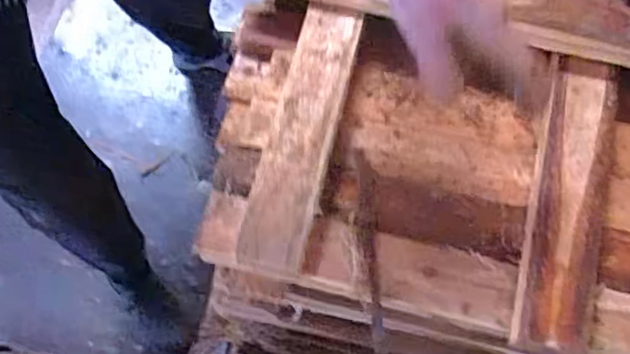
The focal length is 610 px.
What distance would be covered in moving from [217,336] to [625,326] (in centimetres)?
132.1

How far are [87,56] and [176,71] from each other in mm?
188

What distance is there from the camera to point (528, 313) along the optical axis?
0.553 metres

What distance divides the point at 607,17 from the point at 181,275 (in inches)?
31.74

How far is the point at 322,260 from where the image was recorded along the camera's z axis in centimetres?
61.0

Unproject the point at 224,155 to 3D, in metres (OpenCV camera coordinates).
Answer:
(-0.098, -0.023, 0.663)

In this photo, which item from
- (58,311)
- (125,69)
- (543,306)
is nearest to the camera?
(543,306)

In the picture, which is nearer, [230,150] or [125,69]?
[230,150]

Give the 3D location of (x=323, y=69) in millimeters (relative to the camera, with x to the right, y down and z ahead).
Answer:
(9, -115, 656)

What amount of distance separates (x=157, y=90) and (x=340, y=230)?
77.4 cm

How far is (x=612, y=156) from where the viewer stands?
2.117 ft

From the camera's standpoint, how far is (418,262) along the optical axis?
60.5cm

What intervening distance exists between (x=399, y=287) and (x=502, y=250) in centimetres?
11.2

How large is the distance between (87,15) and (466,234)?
40.26 inches

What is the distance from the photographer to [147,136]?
1.227m

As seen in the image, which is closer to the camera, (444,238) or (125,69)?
(444,238)

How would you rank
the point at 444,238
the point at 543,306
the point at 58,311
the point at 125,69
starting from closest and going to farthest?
the point at 543,306, the point at 444,238, the point at 58,311, the point at 125,69

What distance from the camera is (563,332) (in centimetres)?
54.3

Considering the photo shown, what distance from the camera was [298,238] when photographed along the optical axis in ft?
1.905

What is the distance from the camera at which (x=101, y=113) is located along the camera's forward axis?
123.1 cm

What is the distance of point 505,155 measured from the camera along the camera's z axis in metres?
0.658

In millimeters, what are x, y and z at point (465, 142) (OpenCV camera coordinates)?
(163, -38, 666)

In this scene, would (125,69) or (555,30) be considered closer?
(555,30)
